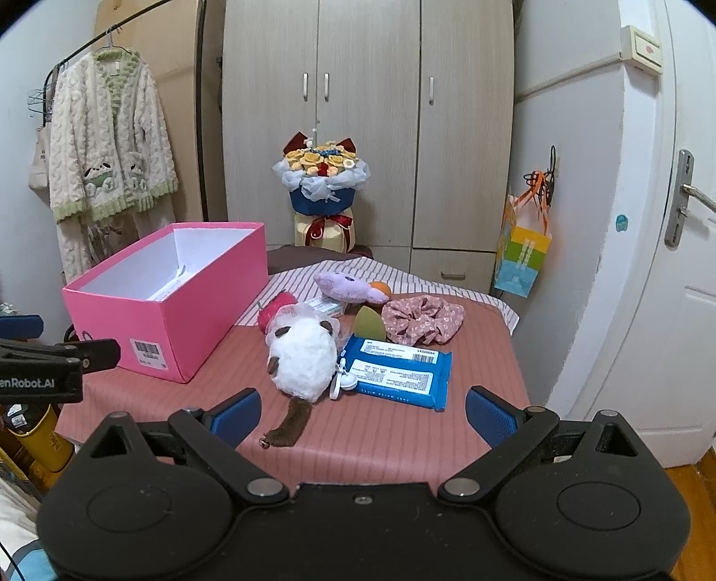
How far is pixel (262, 283) from where the picture was taken? about 562 millimeters
Check which of pixel (136, 478) and pixel (635, 325) is farther from the camera. pixel (635, 325)
Quick check: how far is pixel (136, 478) from pixel (509, 340)? about 498 millimeters
Can you tell how far pixel (225, 376) is from the camera? about 370 millimeters
Determine the distance from pixel (225, 376) to pixel (265, 424). about 93 millimeters
If I'm looking through this camera, how far away is pixel (509, 340)? about 470 millimeters
